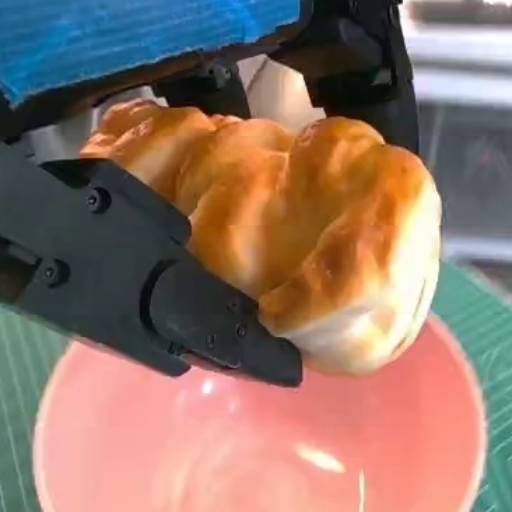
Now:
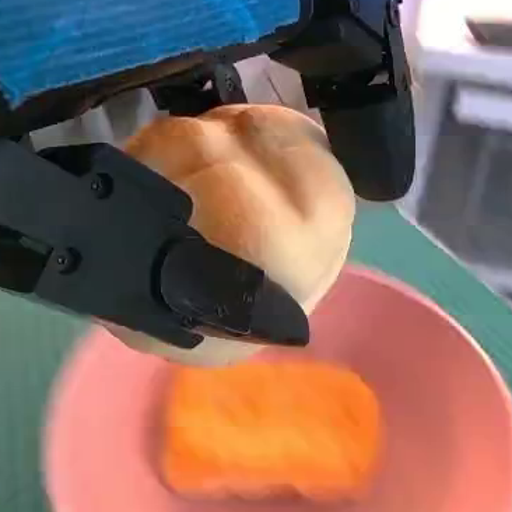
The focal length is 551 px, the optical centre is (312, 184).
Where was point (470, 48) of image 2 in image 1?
[416, 26]
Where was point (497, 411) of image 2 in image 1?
[460, 370]
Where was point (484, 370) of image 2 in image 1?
[446, 334]
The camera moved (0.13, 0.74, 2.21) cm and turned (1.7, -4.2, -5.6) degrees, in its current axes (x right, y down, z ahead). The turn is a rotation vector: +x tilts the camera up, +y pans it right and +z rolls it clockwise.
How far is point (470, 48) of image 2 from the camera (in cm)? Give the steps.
In image 1: (416, 26)
Lens distortion: small
Corrected for the turn = (416, 26) rotated by (-1.7, 4.2, 5.6) degrees = (472, 54)
Shift in y = 54 - 48 = 6 px, too small to triangulate
Depth ≈ 96.2 cm
